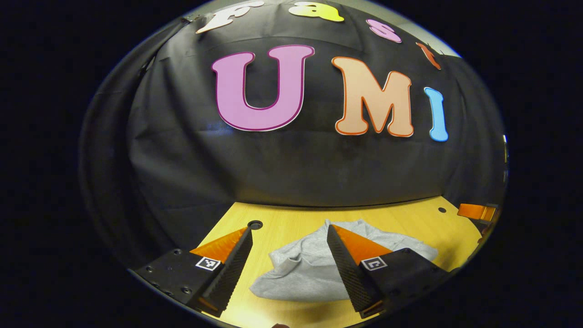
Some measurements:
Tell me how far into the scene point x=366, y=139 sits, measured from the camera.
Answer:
16.6 in.
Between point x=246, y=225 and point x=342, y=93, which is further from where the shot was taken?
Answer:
Point x=246, y=225.
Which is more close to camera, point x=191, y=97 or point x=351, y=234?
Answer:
Point x=351, y=234.
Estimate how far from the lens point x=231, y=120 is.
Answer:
15.4 in.
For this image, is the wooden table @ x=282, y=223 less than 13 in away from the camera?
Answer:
No.
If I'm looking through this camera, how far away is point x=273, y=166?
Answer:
18.1 in.
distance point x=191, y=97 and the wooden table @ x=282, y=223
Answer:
23.3 in.
